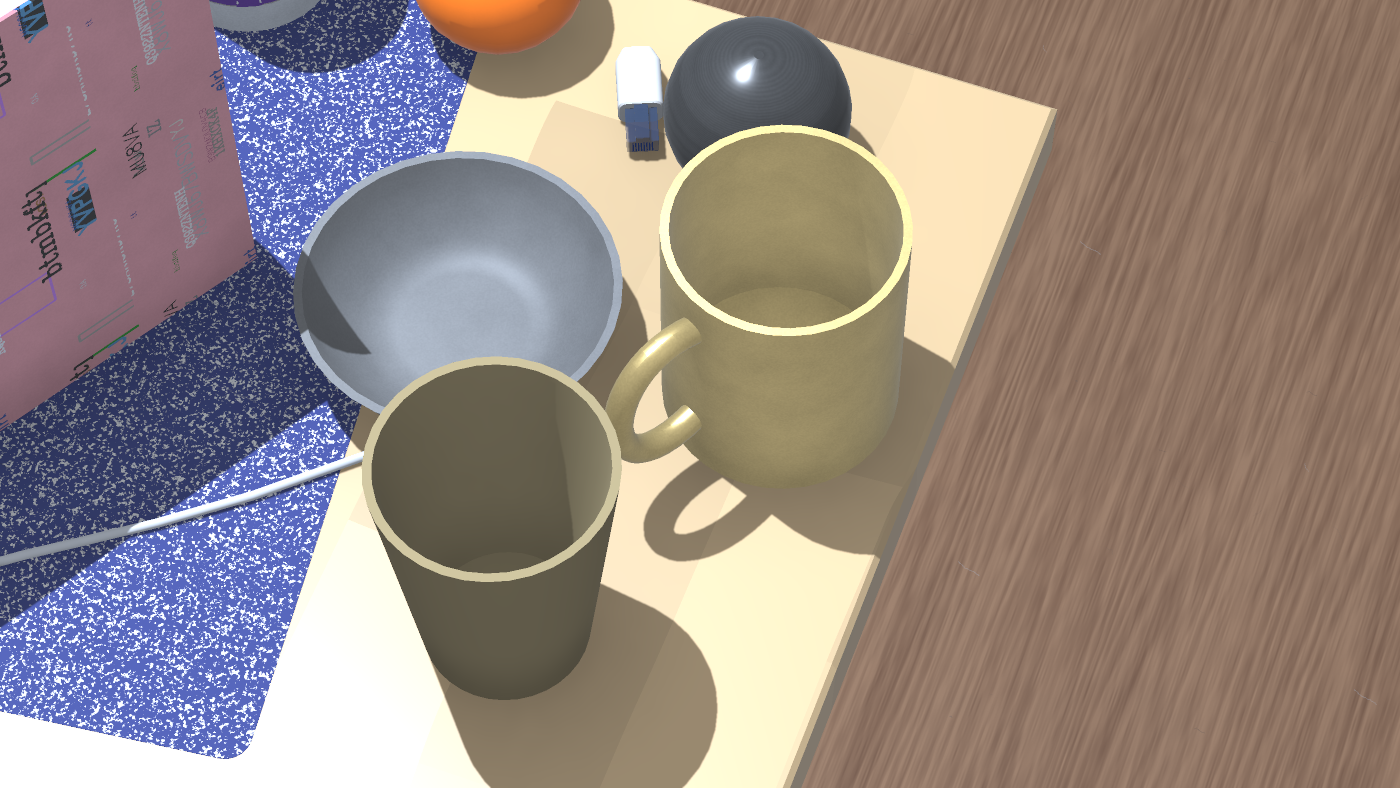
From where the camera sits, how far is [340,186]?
1331 millimetres

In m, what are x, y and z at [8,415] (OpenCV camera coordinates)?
(-0.238, 0.007, 1.274)

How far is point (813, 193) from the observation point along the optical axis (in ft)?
4.106

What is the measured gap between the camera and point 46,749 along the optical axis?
121.6cm

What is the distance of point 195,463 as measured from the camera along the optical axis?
127.2 centimetres

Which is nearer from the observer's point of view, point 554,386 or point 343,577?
point 554,386

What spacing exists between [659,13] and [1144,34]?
47.95 inches

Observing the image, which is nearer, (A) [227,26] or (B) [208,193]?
(B) [208,193]

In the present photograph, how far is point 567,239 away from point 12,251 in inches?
7.85

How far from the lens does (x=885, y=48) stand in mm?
2535

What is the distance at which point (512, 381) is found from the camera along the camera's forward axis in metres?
1.175

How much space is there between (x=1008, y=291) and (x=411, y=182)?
1.173 meters

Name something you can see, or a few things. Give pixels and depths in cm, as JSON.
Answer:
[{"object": "mug", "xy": [778, 266], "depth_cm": 129.3}, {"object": "bowl", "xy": [454, 274], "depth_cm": 130.7}]

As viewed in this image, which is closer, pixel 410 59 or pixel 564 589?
pixel 564 589

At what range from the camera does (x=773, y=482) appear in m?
1.264

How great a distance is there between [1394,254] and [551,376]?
1.381 metres

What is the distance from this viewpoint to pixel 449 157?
1299mm

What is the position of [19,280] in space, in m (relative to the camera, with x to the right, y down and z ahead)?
(-0.225, -0.037, 1.222)
